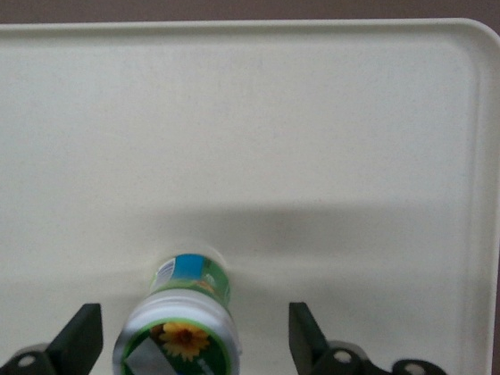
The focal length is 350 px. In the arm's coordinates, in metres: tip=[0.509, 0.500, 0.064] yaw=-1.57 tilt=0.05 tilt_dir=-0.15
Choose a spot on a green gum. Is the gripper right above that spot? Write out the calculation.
Green gum: pixel (183, 341)
Spot straight below the gripper: (196, 307)
Gap right in the picture ≈ -0.005 m
Gap up in the picture ≈ -0.011 m
Picture right, in the arm's axes = (cos(yaw), sin(yaw)) = (cos(-1.57), sin(-1.57)) = (0.001, -1.000)
Picture up, in the arm's axes = (-sin(yaw), cos(yaw)) = (1.000, 0.001)
Move = gap right × picture right + gap up × picture up = -0.005 × (0.001, -1.000) + (-0.011) × (1.000, 0.001) = (-0.011, 0.005) m
Target = tip + move = (0.509, 0.500) + (-0.011, 0.005) = (0.498, 0.505) m
Distance to move = √((-0.011)² + 0.005²) = 0.012 m
Lined up (within 0.02 m)? 0.012 < 0.02, so yes
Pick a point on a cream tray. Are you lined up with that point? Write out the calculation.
Cream tray: pixel (197, 110)
Spot straight below the gripper: (196, 307)
Gap right in the picture ≈ -0.002 m
Gap up in the picture ≈ 0.098 m
Picture right, in the arm's axes = (cos(yaw), sin(yaw)) = (cos(-1.57), sin(-1.57)) = (0.001, -1.000)
Picture up, in the arm's axes = (-sin(yaw), cos(yaw)) = (1.000, 0.001)
Move = gap right × picture right + gap up × picture up = -0.002 × (0.001, -1.000) + 0.098 × (1.000, 0.001) = (0.098, 0.002) m
Target = tip + move = (0.509, 0.500) + (0.098, 0.002) = (0.607, 0.502) m
Distance to move = √(0.098² + 0.002²) = 0.098 m
Lined up (within 0.02 m)? 0.098 ≥ 0.02, so no
